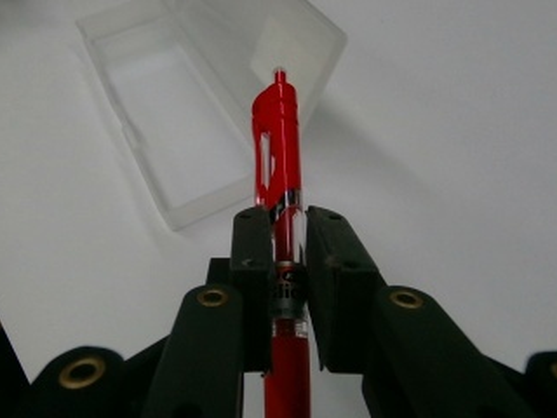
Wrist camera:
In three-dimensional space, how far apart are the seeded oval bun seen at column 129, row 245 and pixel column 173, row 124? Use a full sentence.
The camera can't see the seeded oval bun from here.

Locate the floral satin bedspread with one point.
I can't answer that: there isn't a floral satin bedspread in the photo.

